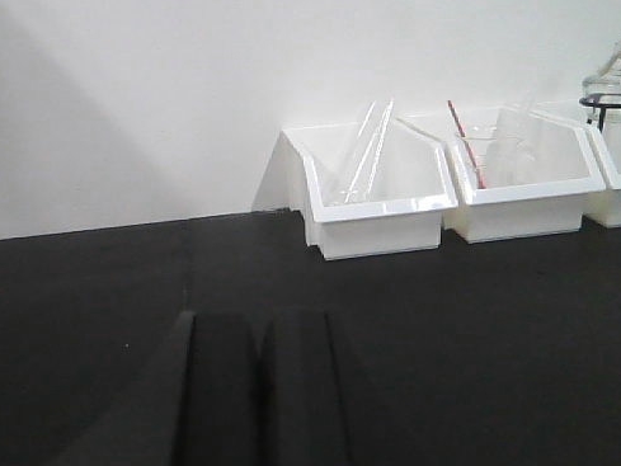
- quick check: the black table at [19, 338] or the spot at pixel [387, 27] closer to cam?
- Closer: the black table at [19, 338]
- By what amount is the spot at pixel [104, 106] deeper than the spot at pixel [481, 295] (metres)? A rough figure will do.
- My estimate is 0.20 m.
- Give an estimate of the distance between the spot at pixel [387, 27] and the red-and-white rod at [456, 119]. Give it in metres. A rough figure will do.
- Just about 0.15 m.
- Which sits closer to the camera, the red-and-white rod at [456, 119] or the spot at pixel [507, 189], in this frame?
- The spot at pixel [507, 189], I think.
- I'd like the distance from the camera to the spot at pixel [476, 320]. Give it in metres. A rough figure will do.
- Close to 0.55 m.
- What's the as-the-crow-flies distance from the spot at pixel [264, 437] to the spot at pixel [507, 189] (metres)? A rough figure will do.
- Roughly 0.64 m in a straight line.
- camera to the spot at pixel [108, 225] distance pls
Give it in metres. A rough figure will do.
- The spot at pixel [108, 225] sits about 0.85 m away.
